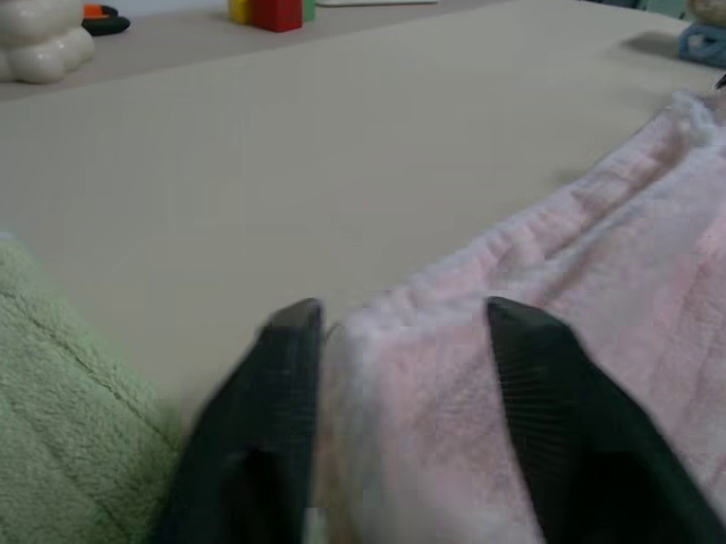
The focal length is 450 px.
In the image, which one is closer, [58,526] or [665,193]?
[58,526]

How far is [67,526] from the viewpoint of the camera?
92 millimetres

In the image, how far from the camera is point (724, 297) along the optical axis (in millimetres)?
173

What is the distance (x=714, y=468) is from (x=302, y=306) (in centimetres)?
12.4

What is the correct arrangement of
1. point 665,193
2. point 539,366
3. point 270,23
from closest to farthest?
1. point 539,366
2. point 665,193
3. point 270,23

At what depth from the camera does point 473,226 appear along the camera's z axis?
20.5 cm

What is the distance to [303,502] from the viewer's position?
72 millimetres

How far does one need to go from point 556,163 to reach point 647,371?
5.96 inches

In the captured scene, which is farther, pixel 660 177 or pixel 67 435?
pixel 660 177

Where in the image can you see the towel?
(454,375)

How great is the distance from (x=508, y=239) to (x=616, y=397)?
0.133 metres

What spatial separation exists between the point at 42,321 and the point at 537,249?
185 mm

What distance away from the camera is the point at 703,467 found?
12.3 centimetres

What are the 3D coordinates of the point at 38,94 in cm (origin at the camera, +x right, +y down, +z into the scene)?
(-23.4, -13.0, 31.6)

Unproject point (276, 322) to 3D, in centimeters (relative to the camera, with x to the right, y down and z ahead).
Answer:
(-1.7, 0.9, 8.7)

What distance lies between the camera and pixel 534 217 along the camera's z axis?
0.213m

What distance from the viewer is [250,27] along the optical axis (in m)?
0.508

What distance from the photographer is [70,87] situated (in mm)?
330
